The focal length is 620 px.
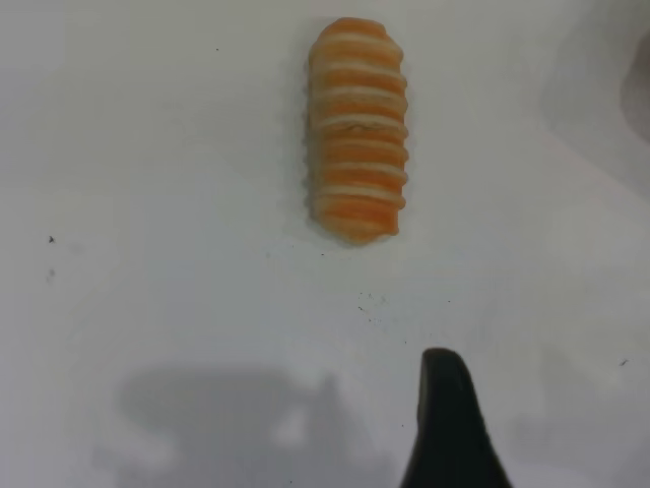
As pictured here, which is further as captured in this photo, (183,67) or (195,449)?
(183,67)

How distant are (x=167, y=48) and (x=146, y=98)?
0.122ft

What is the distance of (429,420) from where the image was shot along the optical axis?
3.86 inches

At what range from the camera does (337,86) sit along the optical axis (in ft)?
1.201

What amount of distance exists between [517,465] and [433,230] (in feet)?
0.482

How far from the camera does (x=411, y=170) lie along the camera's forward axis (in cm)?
40.4

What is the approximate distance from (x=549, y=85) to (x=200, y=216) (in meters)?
0.264

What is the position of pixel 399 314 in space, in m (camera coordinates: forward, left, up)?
(0.374, -0.041, -0.038)

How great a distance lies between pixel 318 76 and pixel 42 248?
18.6cm

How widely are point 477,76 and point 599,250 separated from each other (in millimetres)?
144

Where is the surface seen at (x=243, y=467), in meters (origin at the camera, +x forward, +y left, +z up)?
(0.331, 0.047, -0.114)

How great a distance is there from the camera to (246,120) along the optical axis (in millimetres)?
391

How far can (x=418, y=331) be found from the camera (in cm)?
37.3

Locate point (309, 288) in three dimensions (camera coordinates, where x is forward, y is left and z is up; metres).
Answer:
(0.368, 0.013, -0.022)

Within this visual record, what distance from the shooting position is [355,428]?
349 mm

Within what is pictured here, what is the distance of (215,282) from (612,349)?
0.251 m

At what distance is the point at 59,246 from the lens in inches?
13.67

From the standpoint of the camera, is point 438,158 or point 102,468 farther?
point 438,158

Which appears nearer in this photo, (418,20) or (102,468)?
(102,468)

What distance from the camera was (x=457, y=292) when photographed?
0.385m

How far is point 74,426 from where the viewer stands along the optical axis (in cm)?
32.2
